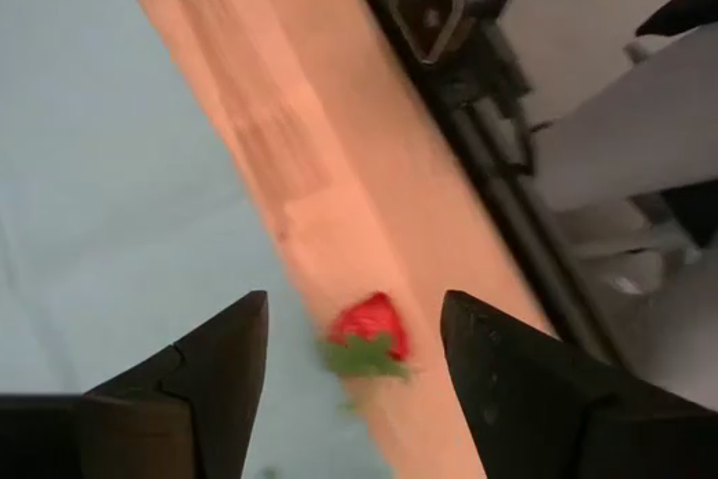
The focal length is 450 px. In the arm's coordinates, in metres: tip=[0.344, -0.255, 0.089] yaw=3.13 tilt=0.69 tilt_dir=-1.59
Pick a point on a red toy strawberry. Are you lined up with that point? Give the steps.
Red toy strawberry: at (363, 347)
Where the gripper would land, going straight down: (330, 344)
Error right in the image ≈ 0.012 m
Error up in the image ≈ -0.002 m
Image right, in the arm's axes = (cos(yaw), sin(yaw)) = (cos(3.13), sin(3.13)) = (-1.000, 0.012)
Image up, in the arm's axes = (-sin(yaw), cos(yaw)) = (-0.012, -1.000)
Move = error right × image right + error up × image up = 0.012 × (-1.000, 0.012) + (-0.002) × (-0.012, -1.000) = (-0.012, 0.002) m
Target = tip + move = (0.344, -0.255) + (-0.012, 0.002) = (0.332, -0.253) m
Distance to move = √((-0.012)² + 0.002²) = 0.012 m
Lined up (within 0.02 m)? 0.012 < 0.02, so yes
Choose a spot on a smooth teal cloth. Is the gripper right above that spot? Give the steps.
Smooth teal cloth: at (63, 238)
Where the gripper would land, going straight down: (330, 344)
Error right in the image ≈ -0.121 m
Error up in the image ≈ 0.048 m
Image right, in the arm's axes = (cos(yaw), sin(yaw)) = (cos(3.13), sin(3.13)) = (-1.000, 0.012)
Image up, in the arm's axes = (-sin(yaw), cos(yaw)) = (-0.012, -1.000)
Move = error right × image right + error up × image up = -0.121 × (-1.000, 0.012) + 0.048 × (-0.012, -1.000) = (0.120, -0.049) m
Target = tip + move = (0.344, -0.255) + (0.120, -0.049) = (0.464, -0.304) m
Distance to move = √(0.120² + (-0.049)²) = 0.130 m
Lined up (within 0.02 m)? 0.130 ≥ 0.02, so no
